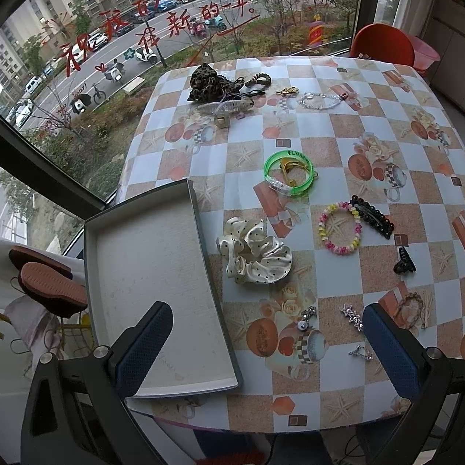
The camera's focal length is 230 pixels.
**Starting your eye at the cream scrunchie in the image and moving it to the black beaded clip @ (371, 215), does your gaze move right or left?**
Right.

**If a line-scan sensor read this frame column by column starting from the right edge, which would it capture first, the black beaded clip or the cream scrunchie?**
The black beaded clip.

